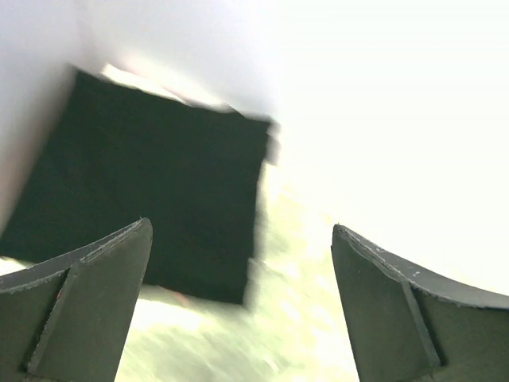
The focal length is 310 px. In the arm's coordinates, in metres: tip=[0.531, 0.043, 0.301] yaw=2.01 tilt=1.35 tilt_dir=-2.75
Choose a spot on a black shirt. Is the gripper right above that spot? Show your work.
Black shirt: at (159, 191)
Where the gripper would land: (201, 291)
Error right in the image ≈ -0.058 m
Error up in the image ≈ 0.107 m
Image right, in the arm's axes = (cos(yaw), sin(yaw)) = (cos(2.01), sin(2.01)) = (-0.425, 0.905)
Image up, in the arm's axes = (-sin(yaw), cos(yaw)) = (-0.905, -0.425)
Move = error right × image right + error up × image up = -0.058 × (-0.425, 0.905) + 0.107 × (-0.905, -0.425) = (-0.072, -0.098) m
New position = tip + move = (0.531, 0.043) + (-0.072, -0.098) = (0.459, -0.055) m
Length of the move = √((-0.072)² + (-0.098)²) = 0.122 m
Lined up (within 0.02 m)? 0.122 ≥ 0.02, so no
